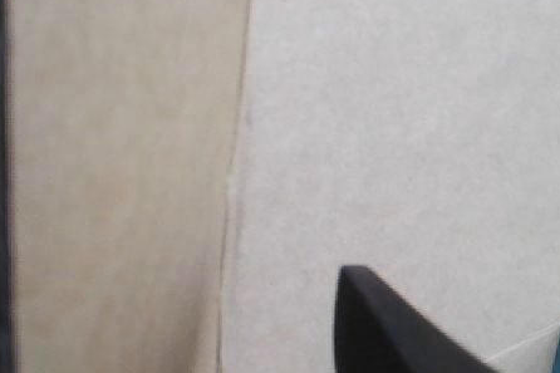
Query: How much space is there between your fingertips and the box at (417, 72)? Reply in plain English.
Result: roughly 4 in
